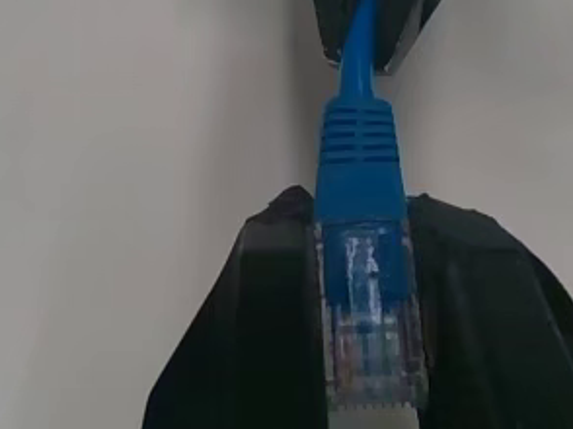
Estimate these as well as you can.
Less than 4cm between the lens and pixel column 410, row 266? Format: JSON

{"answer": false}

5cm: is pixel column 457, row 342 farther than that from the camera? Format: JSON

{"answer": true}

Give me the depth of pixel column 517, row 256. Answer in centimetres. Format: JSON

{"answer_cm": 7.9}

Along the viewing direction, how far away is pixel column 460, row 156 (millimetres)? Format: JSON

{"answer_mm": 171}

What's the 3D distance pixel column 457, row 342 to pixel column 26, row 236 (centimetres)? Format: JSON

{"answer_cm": 12.8}

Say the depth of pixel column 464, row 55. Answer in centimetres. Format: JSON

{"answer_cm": 18.7}

